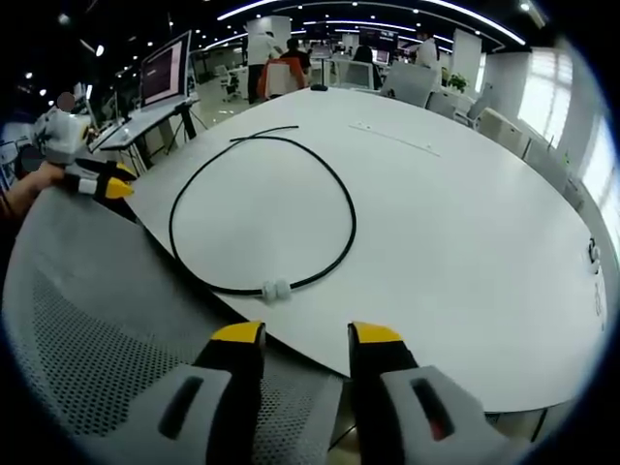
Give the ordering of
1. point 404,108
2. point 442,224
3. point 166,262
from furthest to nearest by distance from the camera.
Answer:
point 404,108 > point 442,224 > point 166,262

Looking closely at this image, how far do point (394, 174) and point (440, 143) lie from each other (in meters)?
0.33

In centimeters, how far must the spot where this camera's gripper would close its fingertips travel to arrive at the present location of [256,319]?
11.9

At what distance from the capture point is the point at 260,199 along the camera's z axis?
34.5 cm

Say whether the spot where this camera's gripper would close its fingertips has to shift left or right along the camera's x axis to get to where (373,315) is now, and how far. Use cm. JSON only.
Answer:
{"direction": "right", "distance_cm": 6.9}

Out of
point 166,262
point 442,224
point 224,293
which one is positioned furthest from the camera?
point 442,224

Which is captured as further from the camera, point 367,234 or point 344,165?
point 344,165

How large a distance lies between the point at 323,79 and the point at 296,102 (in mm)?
3223

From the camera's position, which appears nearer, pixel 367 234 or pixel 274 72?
pixel 367 234

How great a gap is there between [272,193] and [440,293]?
31.3 centimetres

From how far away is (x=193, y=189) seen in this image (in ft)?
1.23

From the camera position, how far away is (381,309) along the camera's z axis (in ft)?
0.73

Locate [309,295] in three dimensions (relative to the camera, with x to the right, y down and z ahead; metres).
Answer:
(-0.002, 0.072, 0.237)

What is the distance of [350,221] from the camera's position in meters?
0.31

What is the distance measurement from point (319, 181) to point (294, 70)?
2787 millimetres

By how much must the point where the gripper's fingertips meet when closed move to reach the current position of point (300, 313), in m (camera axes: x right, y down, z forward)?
(-0.016, 0.028, 0.097)

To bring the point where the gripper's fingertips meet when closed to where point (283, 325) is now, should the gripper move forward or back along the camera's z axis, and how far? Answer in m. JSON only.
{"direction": "forward", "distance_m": 0.088}

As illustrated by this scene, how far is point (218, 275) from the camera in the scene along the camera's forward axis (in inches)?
9.94

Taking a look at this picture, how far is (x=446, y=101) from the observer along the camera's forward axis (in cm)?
180.6

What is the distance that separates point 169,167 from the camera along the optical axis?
0.45m

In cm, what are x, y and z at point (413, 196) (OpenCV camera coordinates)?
(19.3, -7.4, 34.8)

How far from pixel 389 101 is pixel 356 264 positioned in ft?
3.23

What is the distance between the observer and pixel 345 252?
270 millimetres

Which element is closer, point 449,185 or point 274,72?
point 449,185

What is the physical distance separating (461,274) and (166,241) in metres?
0.48

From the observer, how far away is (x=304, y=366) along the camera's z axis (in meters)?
0.19

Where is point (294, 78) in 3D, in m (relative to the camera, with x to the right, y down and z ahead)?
(-0.221, -2.177, 2.238)
